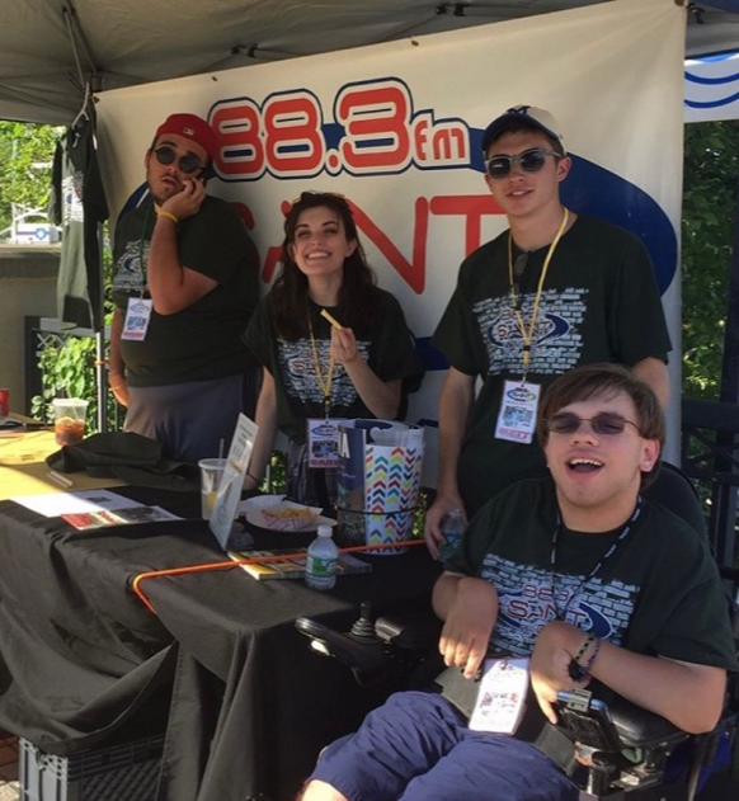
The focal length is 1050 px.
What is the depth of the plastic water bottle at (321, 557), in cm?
212.9
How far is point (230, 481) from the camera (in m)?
2.338
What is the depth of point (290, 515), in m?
2.531
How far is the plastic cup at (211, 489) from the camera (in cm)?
256.1
